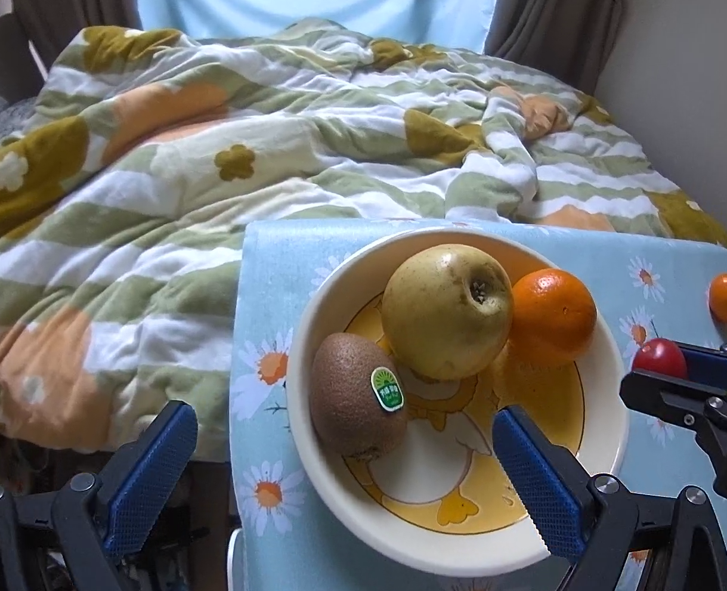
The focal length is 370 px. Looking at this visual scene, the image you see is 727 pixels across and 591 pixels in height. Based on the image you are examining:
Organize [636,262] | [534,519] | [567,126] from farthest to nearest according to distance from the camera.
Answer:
1. [567,126]
2. [636,262]
3. [534,519]

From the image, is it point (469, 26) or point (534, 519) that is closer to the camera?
point (534, 519)

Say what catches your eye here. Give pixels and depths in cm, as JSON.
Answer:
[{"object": "orange", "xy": [552, 313], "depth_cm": 18.0}, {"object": "brown kiwi", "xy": [355, 397], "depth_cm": 15.3}, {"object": "yellow apple", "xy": [448, 311], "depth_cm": 16.2}, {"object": "flowered quilt", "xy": [170, 206], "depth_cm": 50.2}, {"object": "cream bowl", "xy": [302, 343], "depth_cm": 17.5}]

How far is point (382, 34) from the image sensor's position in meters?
1.125

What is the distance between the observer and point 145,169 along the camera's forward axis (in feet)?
1.584

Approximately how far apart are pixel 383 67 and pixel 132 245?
0.772 metres

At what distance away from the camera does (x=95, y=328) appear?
15.21 inches

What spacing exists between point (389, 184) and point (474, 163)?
0.457 ft

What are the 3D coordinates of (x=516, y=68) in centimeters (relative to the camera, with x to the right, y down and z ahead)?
(51.3, -74.9, 97.4)

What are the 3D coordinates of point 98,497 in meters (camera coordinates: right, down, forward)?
(-0.059, 0.046, 0.057)

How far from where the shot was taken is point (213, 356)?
372 millimetres

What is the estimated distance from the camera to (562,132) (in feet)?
2.486

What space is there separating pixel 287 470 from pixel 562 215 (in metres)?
0.583

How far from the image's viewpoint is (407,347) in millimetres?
176

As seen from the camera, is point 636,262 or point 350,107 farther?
point 350,107

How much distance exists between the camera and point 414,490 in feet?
0.550

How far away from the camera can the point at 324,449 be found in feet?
0.513

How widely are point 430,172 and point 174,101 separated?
0.481 metres
